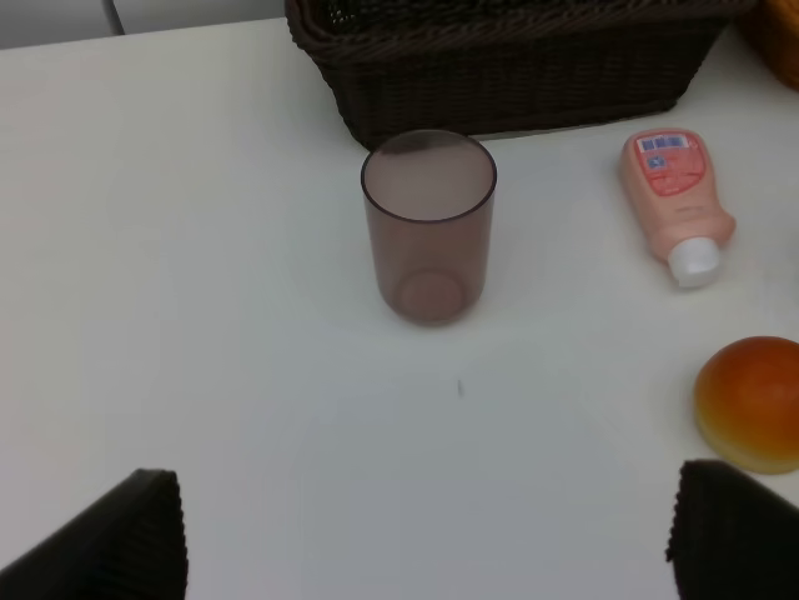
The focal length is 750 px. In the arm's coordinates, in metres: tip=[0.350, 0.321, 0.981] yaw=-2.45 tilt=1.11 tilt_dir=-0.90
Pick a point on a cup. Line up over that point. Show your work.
Cup: at (428, 225)
Going straight down, the gripper lands: below the picture
Gap right in the picture ~ 0.014 m
Gap up in the picture ~ 0.202 m
Picture right, in the arm's axes = (cos(yaw), sin(yaw)) = (cos(-2.45), sin(-2.45)) = (-0.770, -0.638)
Picture up, in the arm's axes = (-sin(yaw), cos(yaw)) = (0.638, -0.770)
Move = gap right * picture right + gap up * picture up = 0.014 * (-0.770, -0.638) + 0.202 * (0.638, -0.770) = (0.118, -0.164) m
Goal = tip + move = (0.350, 0.321) + (0.118, -0.164) = (0.468, 0.157) m
Length of the move = sqrt(0.118**2 + (-0.164)**2) = 0.202 m
Lined up before moving (within 0.02 m)? 0.202 >= 0.02, so no
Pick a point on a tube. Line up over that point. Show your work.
Tube: at (676, 200)
Going straight down, the gripper lands: below the picture
Gap right in the picture ~ 0.162 m
Gap up in the picture ~ 0.275 m
Picture right, in the arm's axes = (cos(yaw), sin(yaw)) = (cos(-2.45), sin(-2.45)) = (-0.770, -0.638)
Picture up, in the arm's axes = (-sin(yaw), cos(yaw)) = (0.638, -0.770)
Move = gap right * picture right + gap up * picture up = 0.162 * (-0.770, -0.638) + 0.275 * (0.638, -0.770) = (0.051, -0.315) m
Goal = tip + move = (0.350, 0.321) + (0.051, -0.315) = (0.401, 0.006) m
Length of the move = sqrt(0.051**2 + (-0.315)**2) = 0.319 m
Lined up before moving (within 0.02 m)? 0.319 >= 0.02, so no
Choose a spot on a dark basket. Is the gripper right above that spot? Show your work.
Dark basket: at (498, 63)
Going straight down, the gripper lands: below the picture
Gap right in the picture ~ 0.062 m
Gap up in the picture ~ 0.357 m
Picture right, in the arm's axes = (cos(yaw), sin(yaw)) = (cos(-2.45), sin(-2.45)) = (-0.770, -0.638)
Picture up, in the arm's axes = (-sin(yaw), cos(yaw)) = (0.638, -0.770)
Move = gap right * picture right + gap up * picture up = 0.062 * (-0.770, -0.638) + 0.357 * (0.638, -0.770) = (0.180, -0.314) m
Goal = tip + move = (0.350, 0.321) + (0.180, -0.314) = (0.530, 0.007) m
Length of the move = sqrt(0.180**2 + (-0.314)**2) = 0.362 m
Lined up (within 0.02 m)? 0.362 >= 0.02, so no
